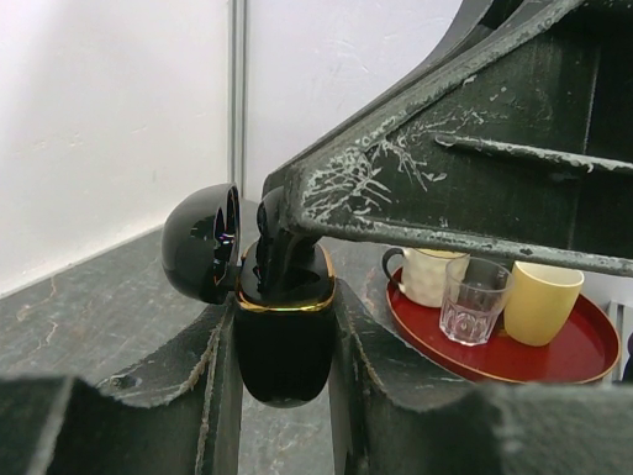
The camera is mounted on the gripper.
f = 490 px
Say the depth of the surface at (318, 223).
I'd estimate 98 mm.

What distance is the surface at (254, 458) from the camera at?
455 mm.

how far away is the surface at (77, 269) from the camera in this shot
715 mm or so.

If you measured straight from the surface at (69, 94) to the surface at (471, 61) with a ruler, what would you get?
It's about 706 mm.

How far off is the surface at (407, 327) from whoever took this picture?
The surface at (407, 327) sits about 649 mm away.

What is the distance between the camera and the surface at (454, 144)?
Roughly 107 mm from the viewpoint.

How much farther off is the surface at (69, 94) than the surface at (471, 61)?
566 mm more distance.

